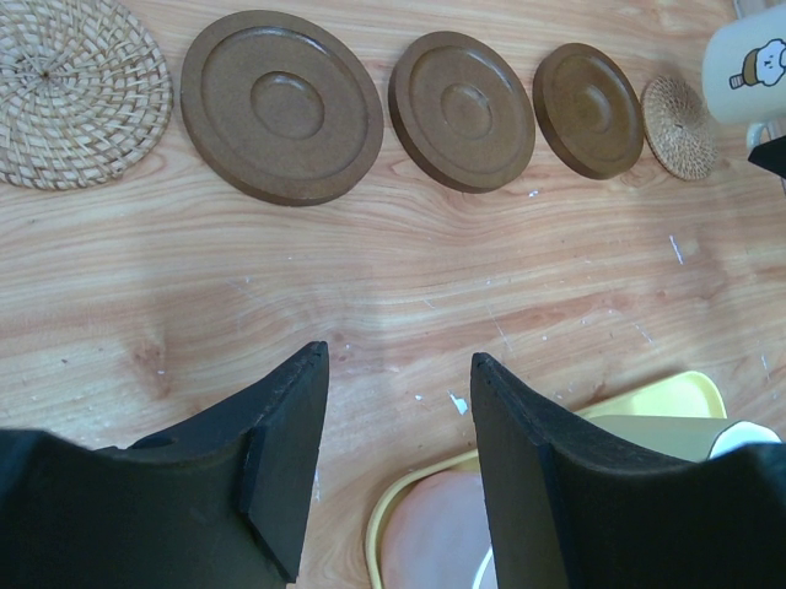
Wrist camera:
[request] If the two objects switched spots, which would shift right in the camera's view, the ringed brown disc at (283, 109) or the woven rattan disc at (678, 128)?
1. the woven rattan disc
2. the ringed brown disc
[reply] 2.
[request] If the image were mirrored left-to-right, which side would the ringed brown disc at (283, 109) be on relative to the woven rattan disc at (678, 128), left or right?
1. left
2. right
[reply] 2.
